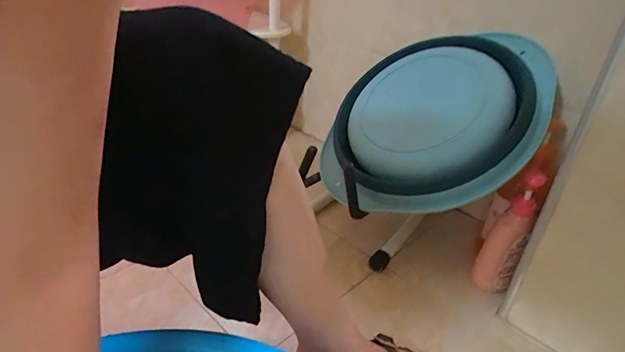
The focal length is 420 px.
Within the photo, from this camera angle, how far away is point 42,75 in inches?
8.25

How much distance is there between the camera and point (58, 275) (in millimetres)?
257

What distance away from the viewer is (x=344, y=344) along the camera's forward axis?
0.484 metres

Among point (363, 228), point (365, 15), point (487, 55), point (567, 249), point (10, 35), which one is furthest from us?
point (365, 15)

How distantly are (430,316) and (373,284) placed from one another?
109 mm

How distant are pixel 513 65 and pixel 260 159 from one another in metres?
0.495

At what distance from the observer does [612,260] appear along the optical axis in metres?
0.588

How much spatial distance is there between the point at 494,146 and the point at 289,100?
0.416 m

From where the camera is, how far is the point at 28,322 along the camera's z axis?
0.256 metres

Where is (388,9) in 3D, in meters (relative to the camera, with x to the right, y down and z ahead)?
(0.169, -0.372, 0.928)

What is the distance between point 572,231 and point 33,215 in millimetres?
638

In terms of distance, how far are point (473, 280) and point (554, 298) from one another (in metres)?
0.133

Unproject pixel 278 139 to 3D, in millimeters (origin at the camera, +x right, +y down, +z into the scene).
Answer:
(-30, -32, 365)

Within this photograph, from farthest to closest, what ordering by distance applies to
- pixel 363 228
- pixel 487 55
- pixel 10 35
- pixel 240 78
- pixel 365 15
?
pixel 365 15 > pixel 363 228 > pixel 487 55 > pixel 240 78 > pixel 10 35

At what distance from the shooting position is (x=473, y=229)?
88.4 cm

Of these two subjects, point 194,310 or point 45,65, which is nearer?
point 45,65

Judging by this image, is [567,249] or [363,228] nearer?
[567,249]

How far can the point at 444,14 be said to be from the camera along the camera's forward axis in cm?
80.0

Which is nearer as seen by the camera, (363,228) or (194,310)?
(194,310)

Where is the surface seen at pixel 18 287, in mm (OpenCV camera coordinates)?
(-179, 68, 254)

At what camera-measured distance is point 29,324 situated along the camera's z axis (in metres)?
0.256

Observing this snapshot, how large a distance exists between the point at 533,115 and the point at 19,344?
648mm

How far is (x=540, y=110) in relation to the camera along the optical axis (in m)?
0.630
